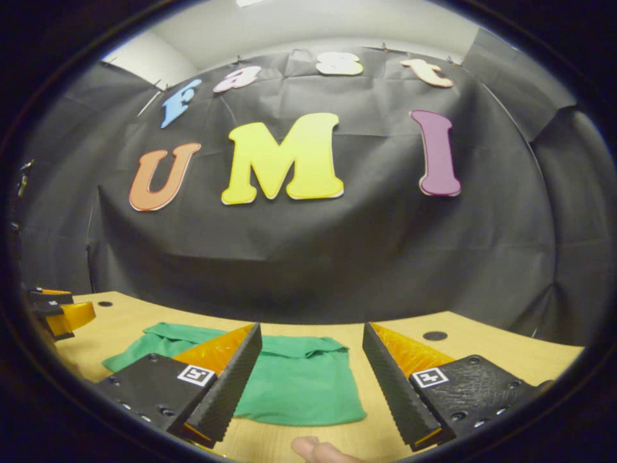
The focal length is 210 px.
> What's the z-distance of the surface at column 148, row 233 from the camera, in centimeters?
54.6
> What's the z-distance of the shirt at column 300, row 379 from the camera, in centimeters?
22.2
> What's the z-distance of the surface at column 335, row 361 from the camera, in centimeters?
27.6
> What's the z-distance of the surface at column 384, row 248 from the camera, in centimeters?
49.7
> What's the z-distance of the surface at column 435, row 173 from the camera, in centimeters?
46.9
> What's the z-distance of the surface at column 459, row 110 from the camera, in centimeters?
47.2
